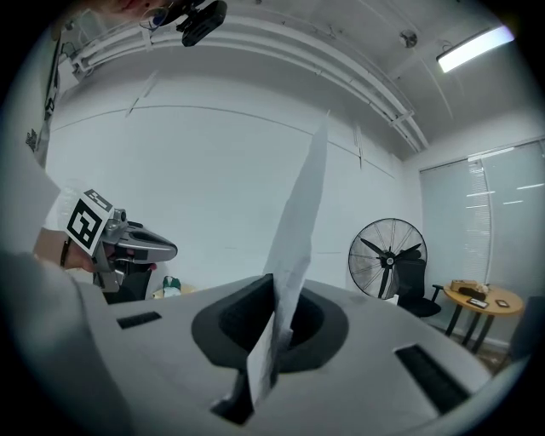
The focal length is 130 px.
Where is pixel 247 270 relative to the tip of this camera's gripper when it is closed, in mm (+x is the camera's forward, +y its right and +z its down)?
(764, -184, 350)

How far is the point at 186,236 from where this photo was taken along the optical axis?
0.77 meters

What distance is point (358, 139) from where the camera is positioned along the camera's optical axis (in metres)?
1.31

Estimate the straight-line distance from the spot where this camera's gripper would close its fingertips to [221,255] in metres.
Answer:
0.84

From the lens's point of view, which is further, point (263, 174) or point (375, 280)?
point (375, 280)

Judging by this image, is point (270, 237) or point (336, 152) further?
point (336, 152)

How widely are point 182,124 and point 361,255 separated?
2.03m

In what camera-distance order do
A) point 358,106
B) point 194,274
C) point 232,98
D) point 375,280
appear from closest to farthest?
point 194,274
point 232,98
point 375,280
point 358,106

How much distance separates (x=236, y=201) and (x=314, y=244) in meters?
0.71

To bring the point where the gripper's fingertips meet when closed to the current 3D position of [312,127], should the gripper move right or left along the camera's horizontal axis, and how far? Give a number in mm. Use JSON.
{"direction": "right", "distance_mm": 393}

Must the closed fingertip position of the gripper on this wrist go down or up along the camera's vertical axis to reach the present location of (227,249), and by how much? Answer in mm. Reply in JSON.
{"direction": "down", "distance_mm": 188}

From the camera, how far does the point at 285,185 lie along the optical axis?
0.99 meters

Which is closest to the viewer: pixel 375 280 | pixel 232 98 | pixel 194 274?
pixel 194 274

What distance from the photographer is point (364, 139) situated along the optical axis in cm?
137.3

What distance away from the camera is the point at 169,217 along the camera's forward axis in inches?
29.13

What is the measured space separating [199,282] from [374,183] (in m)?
2.04

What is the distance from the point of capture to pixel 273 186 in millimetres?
964

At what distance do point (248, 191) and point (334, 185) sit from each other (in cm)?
79.3

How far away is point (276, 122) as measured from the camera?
39.38 inches

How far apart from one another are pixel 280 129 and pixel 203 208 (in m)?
0.91

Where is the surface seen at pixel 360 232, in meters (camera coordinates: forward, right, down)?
(1.116, 0.846, 0.174)

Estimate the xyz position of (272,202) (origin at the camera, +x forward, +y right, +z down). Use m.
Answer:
(0.956, -0.008, -0.090)

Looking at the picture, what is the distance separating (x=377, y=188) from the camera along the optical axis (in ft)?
4.43

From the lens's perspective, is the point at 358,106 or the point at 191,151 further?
the point at 358,106

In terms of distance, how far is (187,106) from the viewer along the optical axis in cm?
78.0

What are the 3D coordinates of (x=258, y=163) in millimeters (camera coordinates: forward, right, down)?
(938, -119, -390)

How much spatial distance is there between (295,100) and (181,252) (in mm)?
1742
